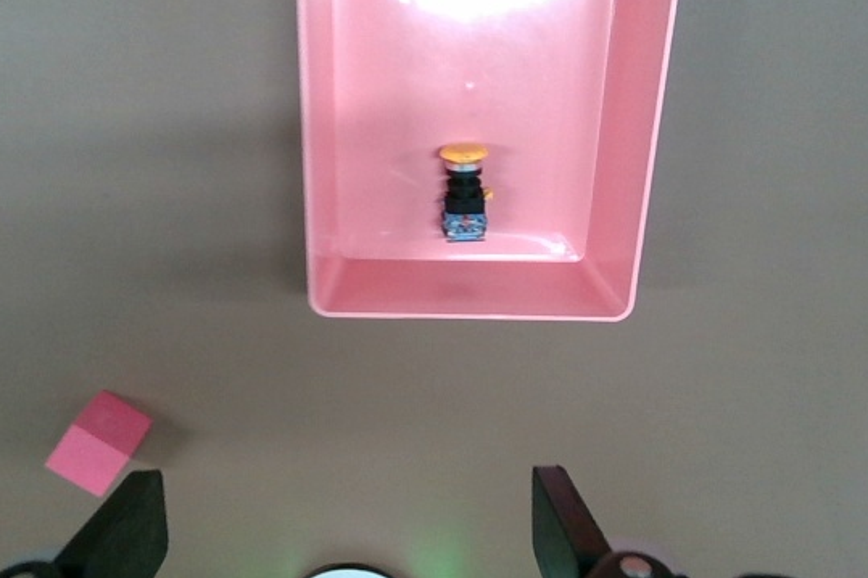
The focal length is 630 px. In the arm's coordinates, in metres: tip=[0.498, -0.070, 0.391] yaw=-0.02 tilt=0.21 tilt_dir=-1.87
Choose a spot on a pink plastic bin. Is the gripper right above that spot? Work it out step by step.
Pink plastic bin: at (488, 2)
Spot straight below the gripper: (399, 174)
Error right in the image ≈ 0.072 m
Error up in the image ≈ 0.138 m
Image right, in the arm's axes = (cos(yaw), sin(yaw)) = (cos(-0.02), sin(-0.02)) = (1.000, -0.020)
Image up, in the arm's axes = (-sin(yaw), cos(yaw)) = (0.020, 1.000)
Move = error right × image right + error up × image up = 0.072 × (1.000, -0.020) + 0.138 × (0.020, 1.000) = (0.075, 0.137) m
Goal = tip + move = (0.498, -0.070) + (0.075, 0.137) = (0.573, 0.067) m
Length of the move = √(0.075² + 0.137²) = 0.156 m
Lined up (within 0.02 m)? 0.156 ≥ 0.02, so no
